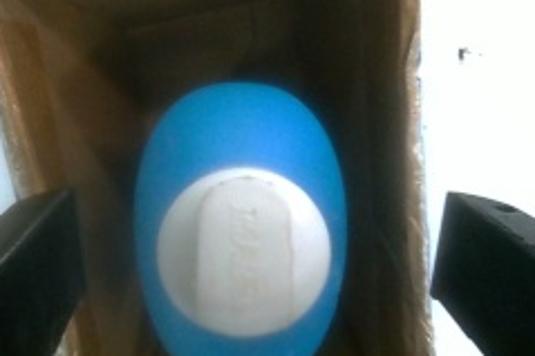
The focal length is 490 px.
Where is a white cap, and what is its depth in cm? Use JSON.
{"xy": [245, 251], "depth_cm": 8.4}
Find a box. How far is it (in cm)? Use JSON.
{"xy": [265, 5], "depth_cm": 25.0}
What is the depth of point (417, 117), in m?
0.11
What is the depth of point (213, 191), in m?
0.08
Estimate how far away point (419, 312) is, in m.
0.10
